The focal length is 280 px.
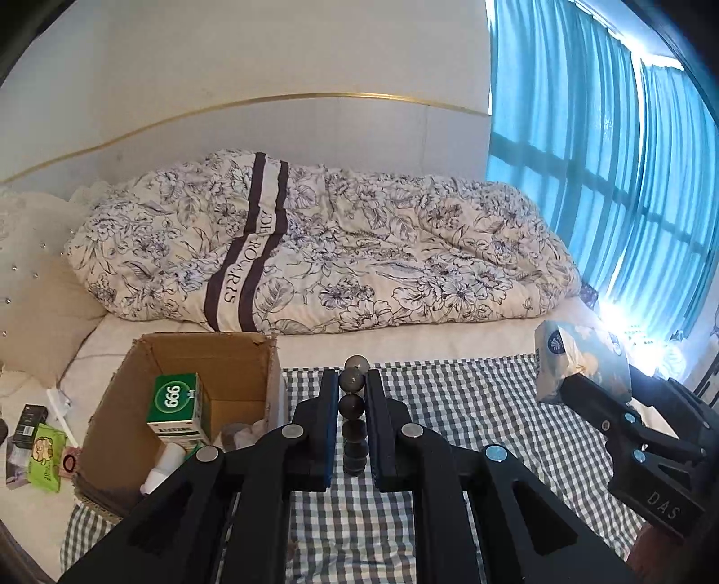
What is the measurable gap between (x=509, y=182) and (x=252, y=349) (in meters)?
1.54

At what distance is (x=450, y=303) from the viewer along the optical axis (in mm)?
574

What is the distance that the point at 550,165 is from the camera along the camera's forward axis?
3.749ft

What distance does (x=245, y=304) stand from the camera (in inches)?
22.59

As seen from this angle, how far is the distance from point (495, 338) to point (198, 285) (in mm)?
690

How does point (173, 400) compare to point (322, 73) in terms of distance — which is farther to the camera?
point (322, 73)

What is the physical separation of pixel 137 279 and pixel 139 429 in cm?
48.3

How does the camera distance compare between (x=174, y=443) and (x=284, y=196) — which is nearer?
(x=174, y=443)

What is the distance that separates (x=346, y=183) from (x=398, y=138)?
0.45 m

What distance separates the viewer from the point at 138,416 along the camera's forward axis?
0.29m

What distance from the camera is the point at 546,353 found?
0.13 meters

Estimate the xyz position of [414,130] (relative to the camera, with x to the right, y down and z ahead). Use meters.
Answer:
(0.295, -0.804, 1.048)

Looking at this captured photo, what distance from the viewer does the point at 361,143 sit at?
3.530 ft

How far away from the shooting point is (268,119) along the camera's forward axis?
987 mm

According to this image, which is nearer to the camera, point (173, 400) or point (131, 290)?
point (173, 400)

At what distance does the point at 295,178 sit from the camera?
86.6 cm

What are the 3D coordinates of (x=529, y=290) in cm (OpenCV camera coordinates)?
(45.1, -4.4, 58.5)

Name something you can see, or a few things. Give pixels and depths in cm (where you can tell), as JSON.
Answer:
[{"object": "green-and-white carton", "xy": [178, 404], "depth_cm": 31.7}, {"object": "cardboard box", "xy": [134, 382], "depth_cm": 29.8}, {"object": "bead bracelet", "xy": [353, 406]}, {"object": "checked cloth", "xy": [449, 404], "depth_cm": 42.9}]
